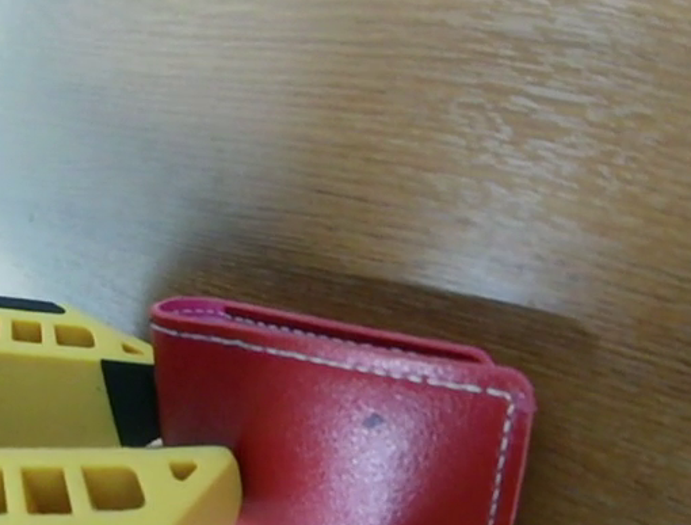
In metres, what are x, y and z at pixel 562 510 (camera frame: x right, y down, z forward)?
(0.039, 0.044, 0.090)

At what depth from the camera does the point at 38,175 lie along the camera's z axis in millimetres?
158

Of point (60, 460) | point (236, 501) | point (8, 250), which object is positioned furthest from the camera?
point (8, 250)

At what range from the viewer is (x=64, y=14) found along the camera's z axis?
5.62 inches

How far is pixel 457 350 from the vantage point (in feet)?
0.285

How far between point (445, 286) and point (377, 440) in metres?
0.028

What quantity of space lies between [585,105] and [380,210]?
40mm

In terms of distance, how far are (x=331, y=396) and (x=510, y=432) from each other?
2.9cm

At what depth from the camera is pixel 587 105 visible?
80 millimetres

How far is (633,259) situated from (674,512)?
4.5cm

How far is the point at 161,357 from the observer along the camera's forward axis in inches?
4.30

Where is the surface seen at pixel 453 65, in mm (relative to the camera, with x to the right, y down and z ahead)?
(18, -33, 90)

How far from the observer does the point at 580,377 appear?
0.282 feet

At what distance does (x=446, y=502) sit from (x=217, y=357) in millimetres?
47

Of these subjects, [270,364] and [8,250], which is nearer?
[270,364]

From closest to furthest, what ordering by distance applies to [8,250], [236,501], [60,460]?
1. [60,460]
2. [236,501]
3. [8,250]

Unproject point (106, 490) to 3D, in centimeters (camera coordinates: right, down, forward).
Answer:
(-3.9, 3.6, 8.1)

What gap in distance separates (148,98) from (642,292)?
0.113 metres

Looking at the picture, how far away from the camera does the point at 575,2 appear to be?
0.077 meters

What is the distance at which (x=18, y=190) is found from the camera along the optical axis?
0.166m

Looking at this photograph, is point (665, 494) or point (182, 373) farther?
point (182, 373)

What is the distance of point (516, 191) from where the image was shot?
0.288 feet

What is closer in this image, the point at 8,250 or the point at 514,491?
the point at 514,491
